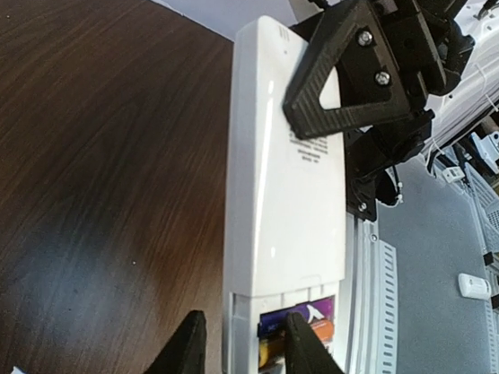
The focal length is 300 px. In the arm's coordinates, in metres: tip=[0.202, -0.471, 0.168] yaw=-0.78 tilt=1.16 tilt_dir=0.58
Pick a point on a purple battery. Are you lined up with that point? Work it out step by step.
Purple battery: pixel (317, 310)
Spot straight below the gripper: (245, 324)
Offset right in the picture ≈ 0.028 m
Offset up in the picture ≈ 0.006 m
Picture right, in the arm's axes = (cos(yaw), sin(yaw)) = (cos(-0.78), sin(-0.78)) = (0.711, -0.703)
Picture up, in the arm's axes = (-sin(yaw), cos(yaw)) = (0.703, 0.711)
Move = offset right · picture right + offset up · picture up = 0.028 · (0.711, -0.703) + 0.006 · (0.703, 0.711) = (0.024, -0.015) m
New position = tip + move = (0.202, -0.471) + (0.024, -0.015) = (0.226, -0.486) m
Length of the move = √(0.024² + (-0.015)²) = 0.028 m
Lined up (within 0.02 m)? 0.028 ≥ 0.02, so no
